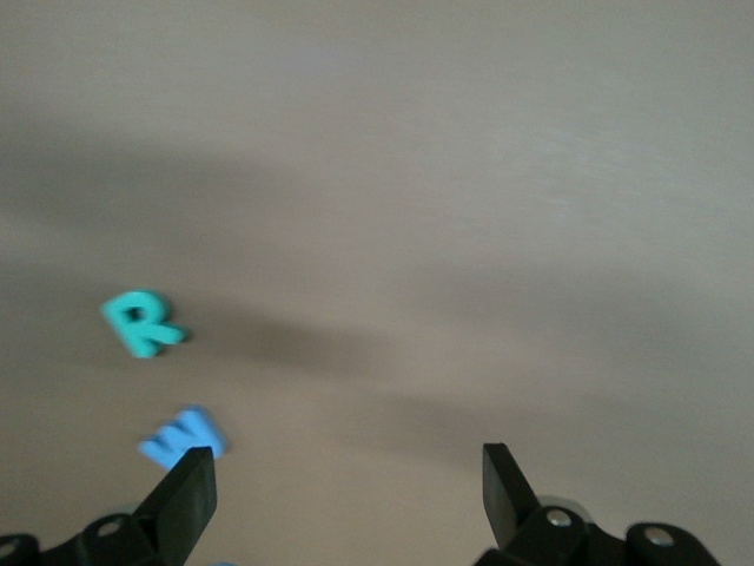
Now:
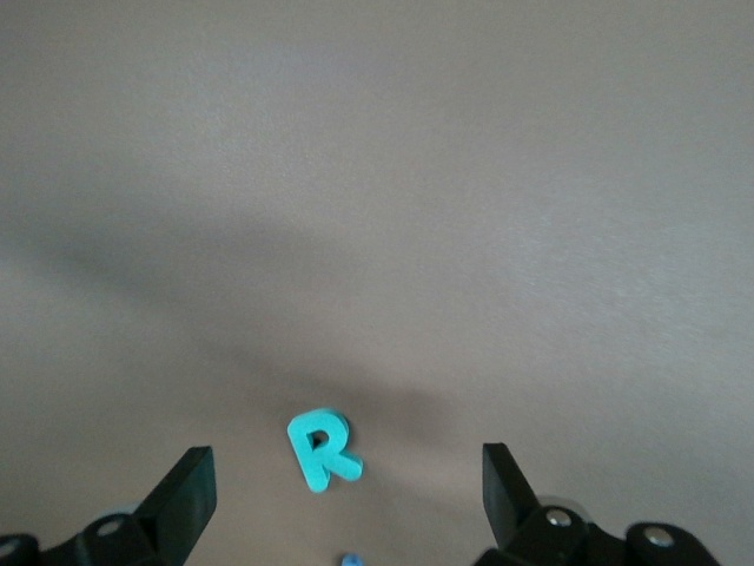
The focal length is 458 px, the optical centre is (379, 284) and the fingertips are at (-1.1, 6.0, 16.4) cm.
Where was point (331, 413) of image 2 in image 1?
[150, 293]
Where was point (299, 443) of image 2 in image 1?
[114, 318]
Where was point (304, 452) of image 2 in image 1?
[120, 326]
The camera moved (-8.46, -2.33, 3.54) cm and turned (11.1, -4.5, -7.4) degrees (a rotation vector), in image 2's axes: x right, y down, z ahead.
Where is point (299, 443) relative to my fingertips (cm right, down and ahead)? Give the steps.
Same point in image 1: (114, 318)
Lens distortion: small
Corrected for the turn = (114, 318) rotated by (-11.1, 4.5, 7.4) degrees = (146, 374)
Shift in x = 146 - 299 = -153 px
Pixels from centre = 146 - 379 = -233 px
Depth = (focal length * move right - pixels from centre * move ahead) / shift = (458 * (-8.46) - (-233) * 3.54) / (-153) = (-3874.68 - (-824.82)) / (-153) = -3049.86 / (-153) = 19.9 cm
Right of the camera = (x - centre x) * depth / focal length = (299 - 379) * 19.9 / 458 = -3.5 cm
Down from the camera = (y - centre y) * depth / focal length = (443 - 284) * 19.9 / 458 = 6.9 cm
Offset = (right, down, depth) - fingertips = (-3.5, 6.9, 19.9) - (-1.1, 6.0, 16.4) = (-2.4, 0.9, 3.5) cm
Between the fingers? no
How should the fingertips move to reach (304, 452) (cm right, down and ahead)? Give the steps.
Same point in image 1: (120, 326)
Lens distortion: small
Corrected for the turn = (120, 326) rotated by (-11.1, 4.5, 7.4) degrees = (150, 383)
Shift in x = 150 - 304 = -154 px
Pixels from centre = 150 - 379 = -229 px
Depth = (focal length * move right - pixels from centre * move ahead) / shift = (458 * (-8.46) - (-229) * 3.54) / (-154) = (-3874.68 - (-810.66)) / (-154) = -3064.02 / (-154) = 19.9 cm
Right of the camera = (x - centre x) * depth / focal length = (304 - 379) * 19.9 / 458 = -3.3 cm
Down from the camera = (y - centre y) * depth / focal length = (452 - 284) * 19.9 / 458 = 7.3 cm
Offset = (right, down, depth) - fingertips = (-3.3, 7.3, 19.9) - (-1.1, 6.0, 16.4) = (-2.2, 1.3, 3.5) cm
Between the fingers? no
